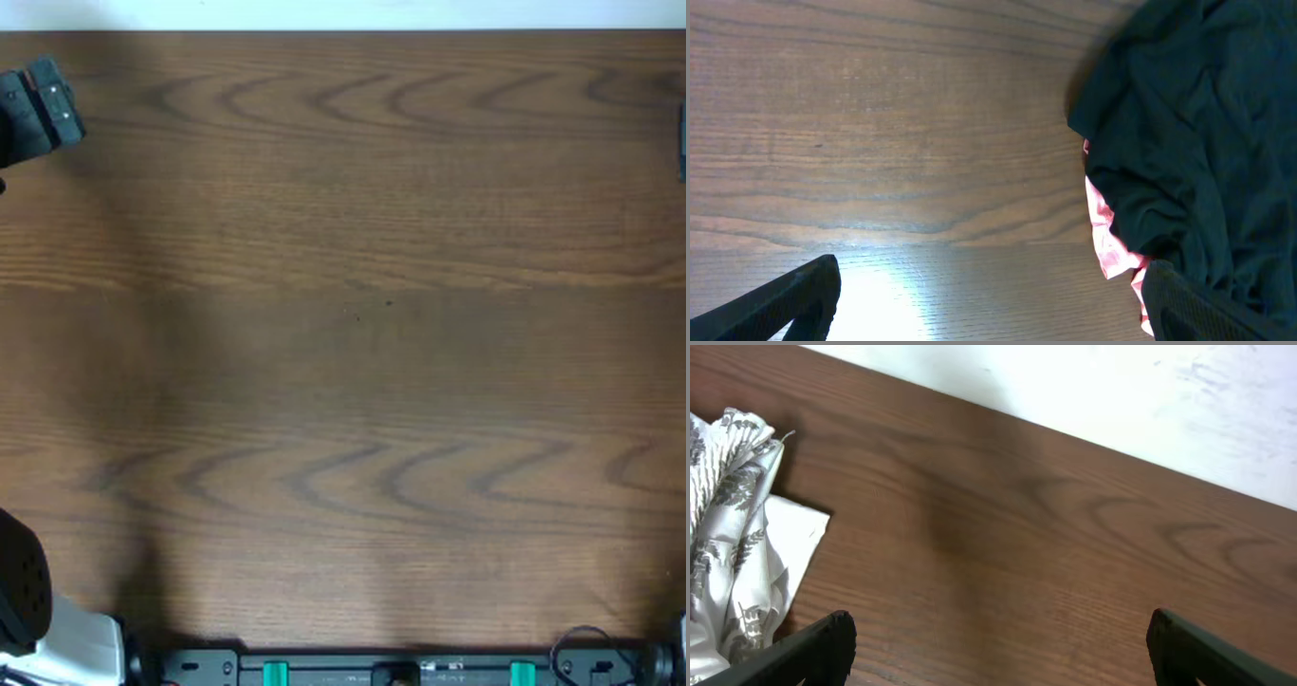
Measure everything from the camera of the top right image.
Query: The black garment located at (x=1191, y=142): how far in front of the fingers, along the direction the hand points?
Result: 21.0 centimetres
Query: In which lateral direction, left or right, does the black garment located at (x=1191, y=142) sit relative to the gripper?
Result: right
